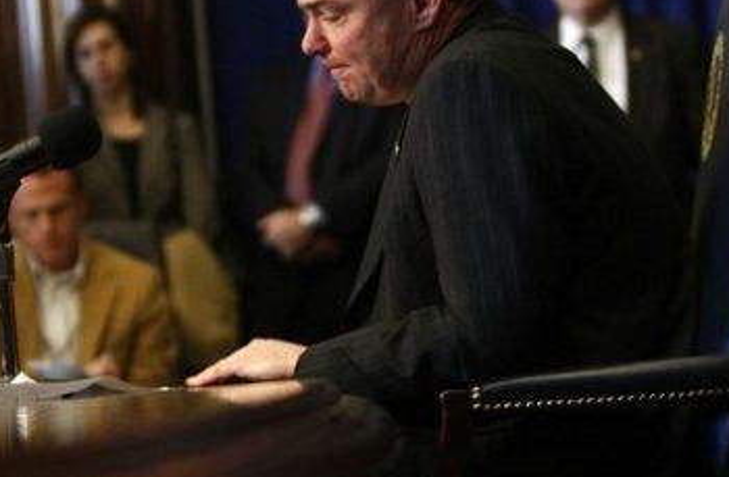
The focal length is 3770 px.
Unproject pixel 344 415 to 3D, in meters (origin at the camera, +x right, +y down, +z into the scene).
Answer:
(-0.01, 0.10, 2.08)

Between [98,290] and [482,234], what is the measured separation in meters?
4.32

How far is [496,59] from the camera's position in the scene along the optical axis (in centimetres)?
352

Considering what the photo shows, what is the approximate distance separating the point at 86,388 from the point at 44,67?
20.3ft

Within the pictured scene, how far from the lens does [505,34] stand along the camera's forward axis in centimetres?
373

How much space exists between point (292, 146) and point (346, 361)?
5.34 meters

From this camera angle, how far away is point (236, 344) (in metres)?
8.42

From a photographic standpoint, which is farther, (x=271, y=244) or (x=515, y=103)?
(x=271, y=244)

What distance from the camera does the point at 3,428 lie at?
2.17 m

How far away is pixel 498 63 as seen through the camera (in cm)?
350

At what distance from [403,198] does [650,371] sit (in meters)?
0.49

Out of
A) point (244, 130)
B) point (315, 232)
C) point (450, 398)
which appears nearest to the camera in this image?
point (450, 398)

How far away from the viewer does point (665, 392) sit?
324 centimetres

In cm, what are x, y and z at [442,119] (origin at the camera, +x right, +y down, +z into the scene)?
(7, -11, 348)

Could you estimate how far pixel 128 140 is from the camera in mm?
8634

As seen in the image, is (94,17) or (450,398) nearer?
(450,398)

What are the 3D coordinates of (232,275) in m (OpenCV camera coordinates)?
(-0.31, 0.09, 8.80)

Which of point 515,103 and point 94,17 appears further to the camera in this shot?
point 94,17

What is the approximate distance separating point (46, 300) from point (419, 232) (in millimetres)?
4100

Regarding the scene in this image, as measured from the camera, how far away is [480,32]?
377 centimetres

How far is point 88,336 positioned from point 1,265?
367cm

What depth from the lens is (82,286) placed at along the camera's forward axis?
25.3ft

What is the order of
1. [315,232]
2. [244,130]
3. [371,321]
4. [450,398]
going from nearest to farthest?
[450,398], [371,321], [315,232], [244,130]
